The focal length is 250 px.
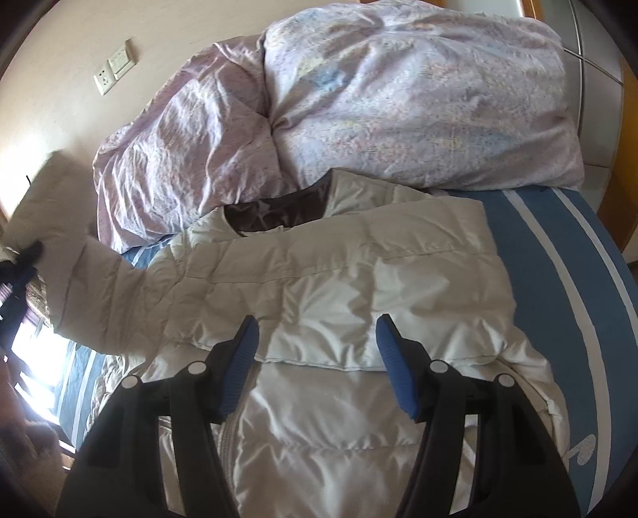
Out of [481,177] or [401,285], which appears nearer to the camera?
[401,285]

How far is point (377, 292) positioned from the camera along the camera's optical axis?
196 millimetres

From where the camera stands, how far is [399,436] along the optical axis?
12.1cm

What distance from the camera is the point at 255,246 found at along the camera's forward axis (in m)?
0.29

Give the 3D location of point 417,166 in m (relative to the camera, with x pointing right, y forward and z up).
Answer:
(0.140, 0.307, 0.133)

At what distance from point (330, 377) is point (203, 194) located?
1.181 ft

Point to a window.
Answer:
[35,358]

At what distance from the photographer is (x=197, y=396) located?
0.06 m

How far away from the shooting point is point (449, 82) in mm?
226

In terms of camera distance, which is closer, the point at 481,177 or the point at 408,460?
the point at 408,460

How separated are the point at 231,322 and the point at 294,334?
0.07 m

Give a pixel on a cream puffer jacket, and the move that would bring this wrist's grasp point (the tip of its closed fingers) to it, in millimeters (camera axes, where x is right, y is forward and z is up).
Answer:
(359,286), offset (35, 77, 14)

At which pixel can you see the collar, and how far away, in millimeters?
(276,212), 359 millimeters

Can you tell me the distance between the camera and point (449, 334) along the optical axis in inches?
6.03

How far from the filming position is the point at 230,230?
365mm

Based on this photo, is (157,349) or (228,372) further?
(157,349)

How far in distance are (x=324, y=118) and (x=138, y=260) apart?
51.2cm

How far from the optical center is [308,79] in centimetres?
29.0

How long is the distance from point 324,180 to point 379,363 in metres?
0.28

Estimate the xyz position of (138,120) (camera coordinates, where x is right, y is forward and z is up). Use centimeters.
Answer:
(-39.0, 35.8, 30.4)

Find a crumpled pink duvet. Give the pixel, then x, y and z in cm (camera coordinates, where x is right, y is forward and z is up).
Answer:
(378,100), at (8.5, 28.5, 22.6)
